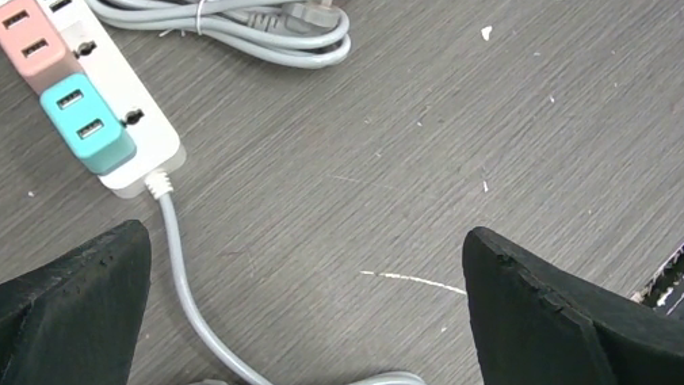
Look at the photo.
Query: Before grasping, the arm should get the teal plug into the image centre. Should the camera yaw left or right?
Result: Left.
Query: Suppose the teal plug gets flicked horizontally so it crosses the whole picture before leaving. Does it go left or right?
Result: Right.
